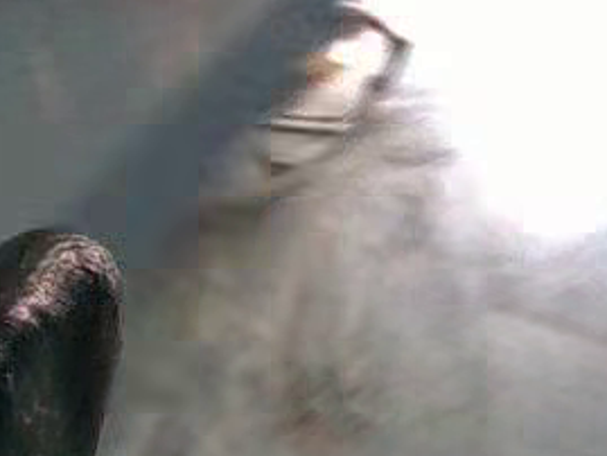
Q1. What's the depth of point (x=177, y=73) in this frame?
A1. 343mm.

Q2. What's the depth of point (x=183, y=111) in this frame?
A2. 332mm.

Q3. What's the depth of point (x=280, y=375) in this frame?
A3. 1262mm.

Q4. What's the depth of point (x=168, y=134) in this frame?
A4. 321mm.

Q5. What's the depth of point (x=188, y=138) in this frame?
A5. 335mm.

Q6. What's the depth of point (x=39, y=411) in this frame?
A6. 76mm.

